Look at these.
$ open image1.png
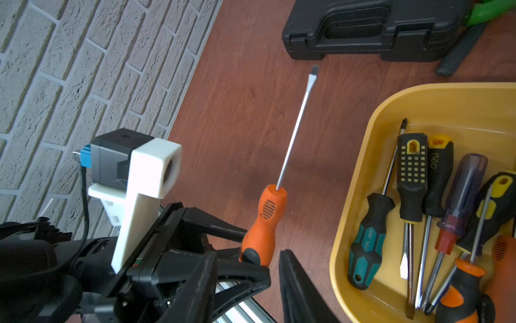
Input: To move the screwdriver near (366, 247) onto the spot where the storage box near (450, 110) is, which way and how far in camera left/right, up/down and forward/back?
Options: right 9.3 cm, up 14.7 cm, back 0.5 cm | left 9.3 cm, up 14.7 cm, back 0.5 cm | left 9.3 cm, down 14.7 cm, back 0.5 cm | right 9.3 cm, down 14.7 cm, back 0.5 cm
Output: right 9.3 cm, up 14.7 cm, back 0.5 cm
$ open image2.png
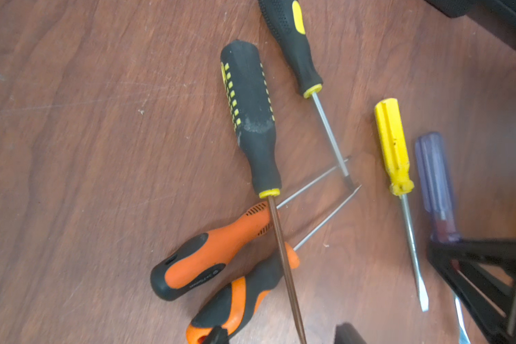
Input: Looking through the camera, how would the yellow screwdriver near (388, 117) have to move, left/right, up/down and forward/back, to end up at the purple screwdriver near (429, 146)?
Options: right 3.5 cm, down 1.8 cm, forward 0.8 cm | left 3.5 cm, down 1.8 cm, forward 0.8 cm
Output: right 3.5 cm, down 1.8 cm, forward 0.8 cm
